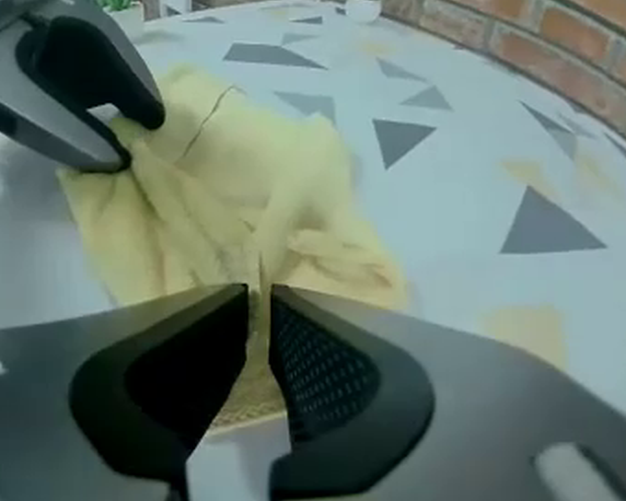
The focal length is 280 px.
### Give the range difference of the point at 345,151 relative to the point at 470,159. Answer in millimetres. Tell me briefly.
-31 mm, approximately.

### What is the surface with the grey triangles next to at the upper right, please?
A brick wall or brick-patterned surface

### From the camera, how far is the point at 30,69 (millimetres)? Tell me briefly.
Maybe 71 mm.

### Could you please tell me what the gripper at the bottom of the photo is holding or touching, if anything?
It is pinching part of a yellow cloth between its fingers.

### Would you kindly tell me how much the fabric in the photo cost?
I'm afraid the photo can't show how much the fabric cost.

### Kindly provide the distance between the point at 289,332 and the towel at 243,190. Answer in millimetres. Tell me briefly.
approx 78 mm

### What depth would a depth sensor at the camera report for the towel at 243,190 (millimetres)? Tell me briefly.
Roughly 145 mm.

